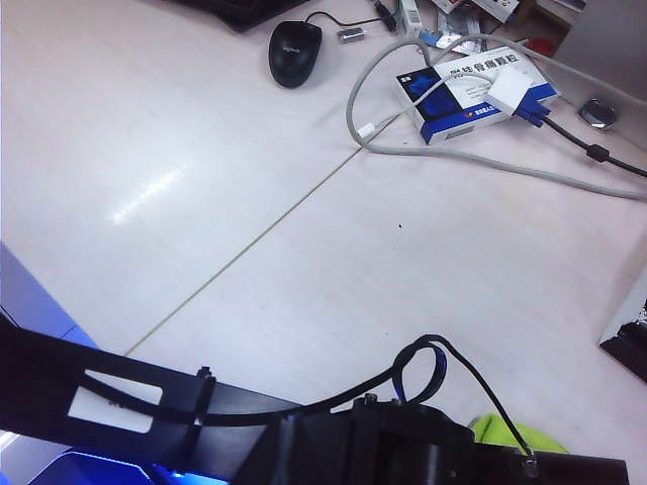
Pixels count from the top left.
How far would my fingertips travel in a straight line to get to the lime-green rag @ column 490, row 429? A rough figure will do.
About 14 in.
